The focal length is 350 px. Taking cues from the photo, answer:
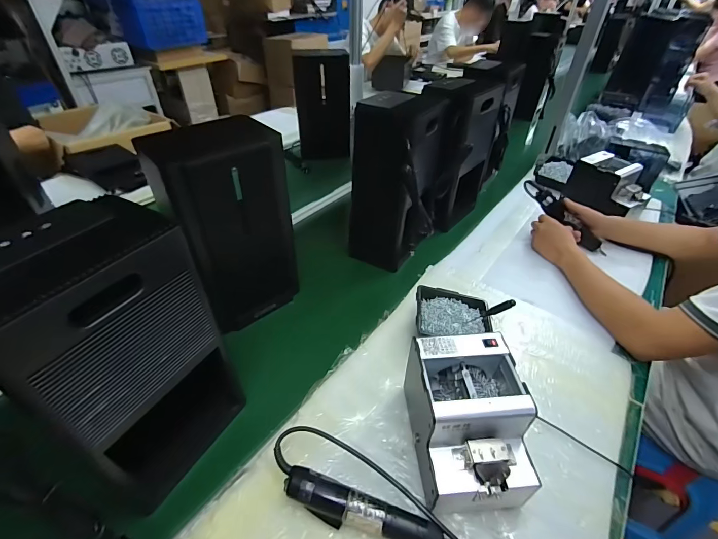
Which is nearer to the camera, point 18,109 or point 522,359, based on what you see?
point 522,359

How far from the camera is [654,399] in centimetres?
77.5

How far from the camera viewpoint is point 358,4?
1.467 m

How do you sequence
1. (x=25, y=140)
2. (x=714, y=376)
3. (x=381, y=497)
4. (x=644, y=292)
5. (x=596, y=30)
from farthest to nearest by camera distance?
(x=25, y=140), (x=596, y=30), (x=644, y=292), (x=714, y=376), (x=381, y=497)

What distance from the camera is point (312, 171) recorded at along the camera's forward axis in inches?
50.76

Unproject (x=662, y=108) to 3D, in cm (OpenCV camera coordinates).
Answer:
(181.0, -95.7, 210.9)

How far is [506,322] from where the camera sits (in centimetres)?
71.0

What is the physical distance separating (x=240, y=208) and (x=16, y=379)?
0.353 m

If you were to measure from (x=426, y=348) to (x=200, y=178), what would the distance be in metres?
0.395

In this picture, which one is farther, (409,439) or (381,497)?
(409,439)

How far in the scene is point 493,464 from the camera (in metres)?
0.414

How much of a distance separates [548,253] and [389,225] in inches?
15.90

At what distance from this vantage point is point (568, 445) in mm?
527

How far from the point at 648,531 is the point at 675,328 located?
755mm

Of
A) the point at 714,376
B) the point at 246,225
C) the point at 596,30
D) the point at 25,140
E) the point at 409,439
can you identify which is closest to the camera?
the point at 409,439

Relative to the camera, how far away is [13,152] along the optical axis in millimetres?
864

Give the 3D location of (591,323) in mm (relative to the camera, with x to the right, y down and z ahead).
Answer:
(467, 108, 708)

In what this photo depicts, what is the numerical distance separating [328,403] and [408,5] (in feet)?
7.677

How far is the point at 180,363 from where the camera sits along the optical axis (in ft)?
1.418

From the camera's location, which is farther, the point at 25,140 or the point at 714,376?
the point at 25,140

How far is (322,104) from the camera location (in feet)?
4.175

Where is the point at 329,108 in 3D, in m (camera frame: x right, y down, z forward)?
(-0.108, -0.584, 1.287)
